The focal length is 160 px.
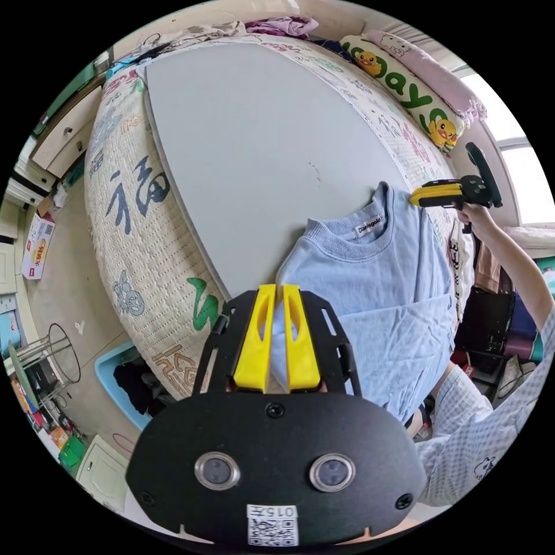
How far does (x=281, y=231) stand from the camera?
0.670 feet

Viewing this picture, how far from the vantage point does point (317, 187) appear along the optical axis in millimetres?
218

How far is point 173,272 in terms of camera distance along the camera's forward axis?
7.30 inches

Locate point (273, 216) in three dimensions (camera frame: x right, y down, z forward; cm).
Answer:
(-0.8, -8.7, 20.1)

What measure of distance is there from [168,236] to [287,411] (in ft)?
0.75

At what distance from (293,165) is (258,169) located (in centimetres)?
5.6

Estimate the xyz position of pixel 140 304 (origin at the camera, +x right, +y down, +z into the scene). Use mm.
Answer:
(-196, 30, 177)

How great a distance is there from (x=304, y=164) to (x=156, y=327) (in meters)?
0.33

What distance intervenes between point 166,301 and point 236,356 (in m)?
0.17

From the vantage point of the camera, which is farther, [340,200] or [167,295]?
[340,200]

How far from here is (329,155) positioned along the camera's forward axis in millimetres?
225

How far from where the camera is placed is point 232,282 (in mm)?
188

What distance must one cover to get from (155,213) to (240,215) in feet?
0.41

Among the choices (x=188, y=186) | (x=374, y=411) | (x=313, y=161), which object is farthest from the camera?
(x=313, y=161)

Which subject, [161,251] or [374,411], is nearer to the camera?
[374,411]

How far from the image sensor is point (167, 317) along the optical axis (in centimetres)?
18.5

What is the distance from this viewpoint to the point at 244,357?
0.231ft

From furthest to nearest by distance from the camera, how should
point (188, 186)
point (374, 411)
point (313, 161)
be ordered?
point (313, 161) → point (188, 186) → point (374, 411)

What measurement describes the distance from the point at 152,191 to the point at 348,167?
12.97 inches

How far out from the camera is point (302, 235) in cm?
21.1

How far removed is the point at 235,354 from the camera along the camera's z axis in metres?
0.07

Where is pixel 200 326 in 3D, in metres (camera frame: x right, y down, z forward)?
(-0.104, 0.057, 0.196)
